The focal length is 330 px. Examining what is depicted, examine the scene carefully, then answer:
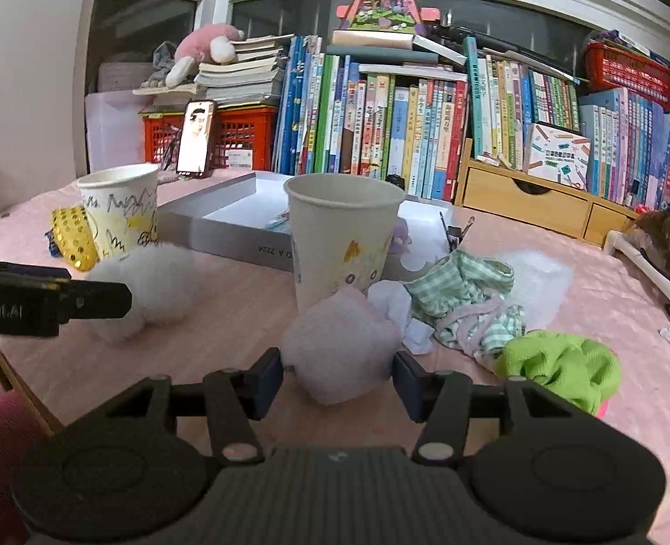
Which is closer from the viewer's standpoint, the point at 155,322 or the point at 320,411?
the point at 320,411

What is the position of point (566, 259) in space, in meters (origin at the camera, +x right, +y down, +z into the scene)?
(0.314, -0.018, 0.377)

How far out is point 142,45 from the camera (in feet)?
1.98

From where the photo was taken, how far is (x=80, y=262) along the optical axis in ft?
0.80

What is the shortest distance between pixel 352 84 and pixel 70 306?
23.49 inches

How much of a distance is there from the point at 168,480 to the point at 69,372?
0.559 ft

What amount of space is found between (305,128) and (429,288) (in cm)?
51.4

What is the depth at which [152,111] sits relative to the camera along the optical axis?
0.66 metres

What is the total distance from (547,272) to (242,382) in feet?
0.69

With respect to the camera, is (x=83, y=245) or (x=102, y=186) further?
(x=83, y=245)

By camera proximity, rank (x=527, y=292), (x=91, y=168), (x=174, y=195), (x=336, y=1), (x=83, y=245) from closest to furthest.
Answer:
(x=527, y=292)
(x=83, y=245)
(x=174, y=195)
(x=91, y=168)
(x=336, y=1)

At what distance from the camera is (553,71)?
441mm

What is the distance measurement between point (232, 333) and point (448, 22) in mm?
841

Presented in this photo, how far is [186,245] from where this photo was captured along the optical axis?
0.997ft

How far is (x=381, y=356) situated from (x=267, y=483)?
8.1 cm

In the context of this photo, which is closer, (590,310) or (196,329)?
(196,329)

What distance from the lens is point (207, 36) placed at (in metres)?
0.56

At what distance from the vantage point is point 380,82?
0.54 metres

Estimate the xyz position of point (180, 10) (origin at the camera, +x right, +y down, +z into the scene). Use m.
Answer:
(-0.436, -0.735, 0.649)

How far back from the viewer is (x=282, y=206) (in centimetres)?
44.0

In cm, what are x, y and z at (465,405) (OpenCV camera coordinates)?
(3.2, 3.2, 7.3)

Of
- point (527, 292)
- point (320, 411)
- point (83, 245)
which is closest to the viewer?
point (320, 411)

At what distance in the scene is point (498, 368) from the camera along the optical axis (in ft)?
0.51
